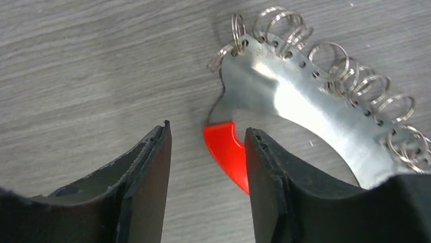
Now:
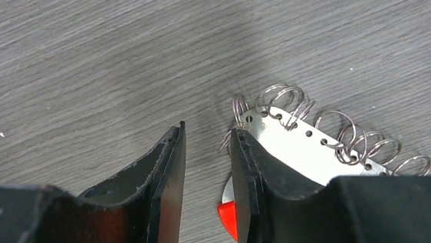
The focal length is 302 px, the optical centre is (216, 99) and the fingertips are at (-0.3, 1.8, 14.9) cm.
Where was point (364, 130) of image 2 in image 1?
[356, 67]
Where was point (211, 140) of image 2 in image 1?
[205, 61]
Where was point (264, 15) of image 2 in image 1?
out of view
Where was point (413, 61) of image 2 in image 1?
[413, 4]
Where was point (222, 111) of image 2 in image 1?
[219, 33]
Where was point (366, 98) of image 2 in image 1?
[363, 35]
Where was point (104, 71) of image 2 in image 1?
out of view
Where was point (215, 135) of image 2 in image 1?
[210, 57]
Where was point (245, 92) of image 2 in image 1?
[244, 13]
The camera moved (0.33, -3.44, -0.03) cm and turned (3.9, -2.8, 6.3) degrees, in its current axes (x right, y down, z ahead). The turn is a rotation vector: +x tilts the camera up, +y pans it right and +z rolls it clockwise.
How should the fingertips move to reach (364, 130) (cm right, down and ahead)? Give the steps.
In image 1: (356, 67)
Lens distortion: small
Without the rotation = (356, 67) rotated by (-3.9, 2.8, -6.3) degrees = (370, 71)
Parallax in y = 71 - 130 = -59 px
Pixels from centre = 71 - 99 = -28 px
Depth = (focal length × move down - pixels from centre × move ahead) / parallax = (302 × (-3.44) - (-28) × (-0.03)) / (-59) = (-1038.88 - 0.84) / (-59) = -1039.72 / (-59) = 17.6 cm
Right of the camera = (x - centre x) × depth / focal length = (364 - 216) × 17.6 / 302 = 8.6 cm
Down from the camera = (y - centre y) × depth / focal length = (130 - 99) × 17.6 / 302 = 1.8 cm
From the fingertips = (right, down, depth) - fingertips = (8.6, 1.8, 17.6) - (-0.3, 1.8, 14.9) = (8.9, 0.0, 2.7) cm
Between the fingers? no
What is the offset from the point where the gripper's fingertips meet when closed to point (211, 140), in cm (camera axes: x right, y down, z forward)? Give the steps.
In image 1: (205, 61)
Lens distortion: small
Without the rotation = (205, 61) rotated by (-3.9, 2.8, -6.3) degrees = (217, 82)
Parallax in y = 82 - 140 = -58 px
Pixels from centre = 82 - 99 = -17 px
Depth = (focal length × move down - pixels from centre × move ahead) / parallax = (302 × (-3.44) - (-17) × (-0.03)) / (-58) = (-1038.88 - 0.51) / (-58) = -1039.39 / (-58) = 17.9 cm
Right of the camera = (x - centre x) × depth / focal length = (211 - 216) × 17.9 / 302 = -0.3 cm
Down from the camera = (y - centre y) × depth / focal length = (140 - 99) × 17.9 / 302 = 2.4 cm
From the fingertips = (right, down, depth) - fingertips = (-0.3, 2.4, 17.9) - (-0.3, 1.8, 14.9) = (0.0, 0.6, 3.0) cm
Between the fingers? no
